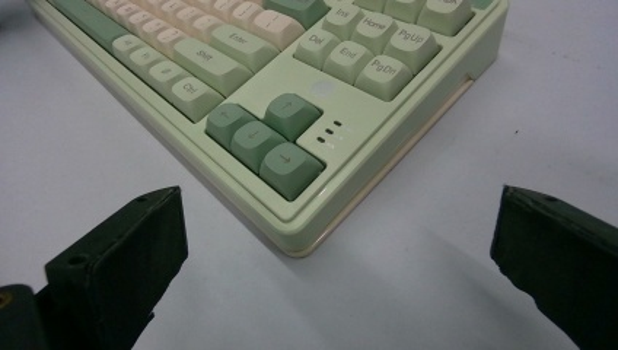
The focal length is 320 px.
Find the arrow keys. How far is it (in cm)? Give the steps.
Location: (266, 143)
Opposite edges: (240, 159), (269, 128)
Span in pixels = sqrt((269 - 240)^2 + (159 - 128)^2) = 42 px
True span: about 1.6 cm
Distance = focal length * true span / span in pixels = 320 * 1.6 / 42 = 12.2 cm
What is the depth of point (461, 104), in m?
0.153
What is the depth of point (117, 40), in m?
0.186
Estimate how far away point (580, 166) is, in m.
0.126
